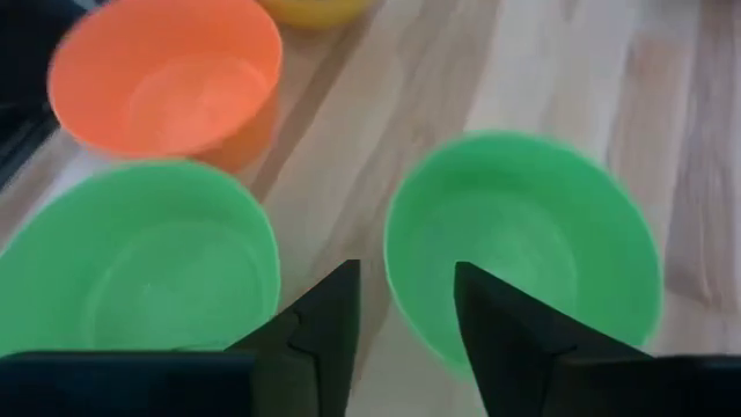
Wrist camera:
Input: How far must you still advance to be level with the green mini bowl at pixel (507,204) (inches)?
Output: 4.4 inches
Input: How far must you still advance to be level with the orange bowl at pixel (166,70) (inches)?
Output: 6.4 inches
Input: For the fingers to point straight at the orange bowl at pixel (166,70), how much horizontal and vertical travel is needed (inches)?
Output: Left by 5.7 inches and up by 2.2 inches
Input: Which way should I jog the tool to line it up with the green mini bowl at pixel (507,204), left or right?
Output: Right
